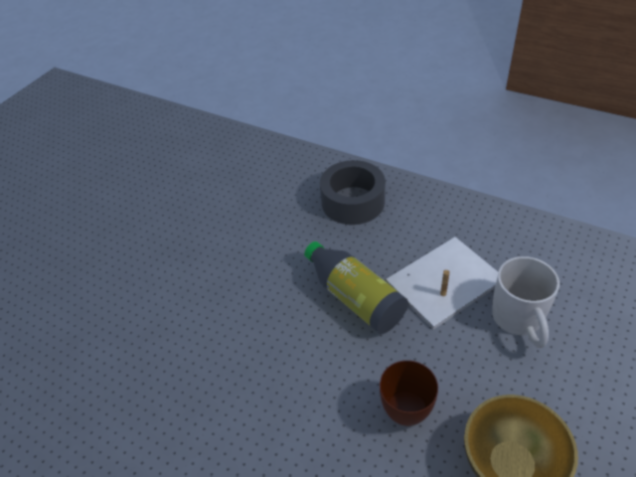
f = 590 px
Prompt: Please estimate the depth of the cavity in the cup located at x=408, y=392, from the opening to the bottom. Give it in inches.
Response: 2.3

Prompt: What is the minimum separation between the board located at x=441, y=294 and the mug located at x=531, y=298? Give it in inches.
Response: 0.7

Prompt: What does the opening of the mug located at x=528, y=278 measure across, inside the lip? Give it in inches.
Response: 2.9

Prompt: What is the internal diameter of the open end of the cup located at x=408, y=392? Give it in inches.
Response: 2.7

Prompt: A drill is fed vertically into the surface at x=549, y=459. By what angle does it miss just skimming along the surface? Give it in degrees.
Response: 49

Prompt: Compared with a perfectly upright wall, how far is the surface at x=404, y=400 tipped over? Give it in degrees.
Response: 90

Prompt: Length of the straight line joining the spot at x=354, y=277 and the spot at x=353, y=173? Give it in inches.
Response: 10.1

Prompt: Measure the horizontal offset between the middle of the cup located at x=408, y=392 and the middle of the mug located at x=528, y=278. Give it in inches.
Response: 8.7

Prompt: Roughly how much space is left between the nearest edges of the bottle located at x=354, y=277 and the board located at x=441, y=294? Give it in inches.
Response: 0.8

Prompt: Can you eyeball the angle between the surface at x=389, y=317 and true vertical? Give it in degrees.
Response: 0

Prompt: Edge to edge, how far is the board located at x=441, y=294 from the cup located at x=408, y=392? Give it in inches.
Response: 3.9

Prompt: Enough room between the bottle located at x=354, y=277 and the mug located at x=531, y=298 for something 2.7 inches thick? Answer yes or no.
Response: yes

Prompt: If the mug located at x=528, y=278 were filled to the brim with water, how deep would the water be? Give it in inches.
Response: 3.1

